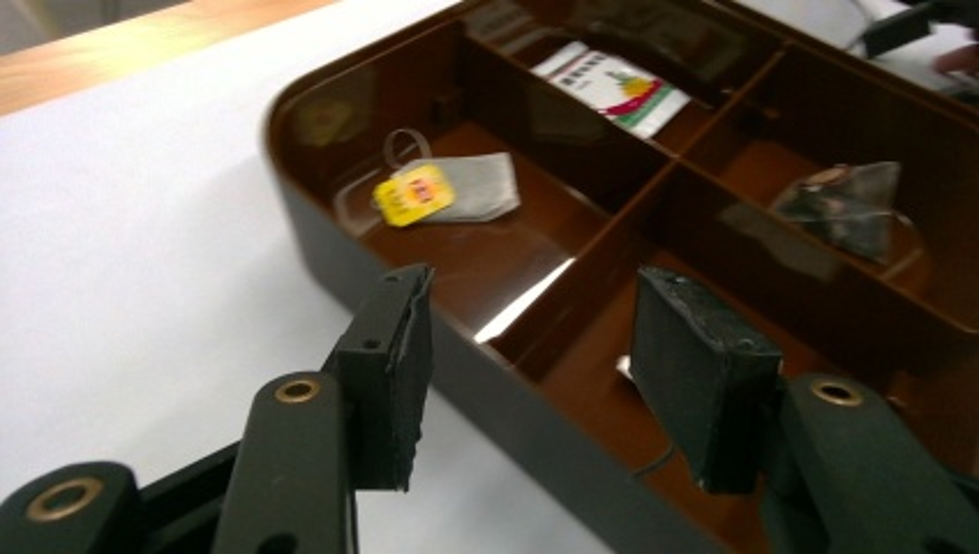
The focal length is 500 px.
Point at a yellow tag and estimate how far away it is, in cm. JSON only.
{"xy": [416, 192], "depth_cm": 23.5}
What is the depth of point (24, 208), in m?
0.221
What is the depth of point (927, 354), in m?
0.185
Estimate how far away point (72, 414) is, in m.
0.175
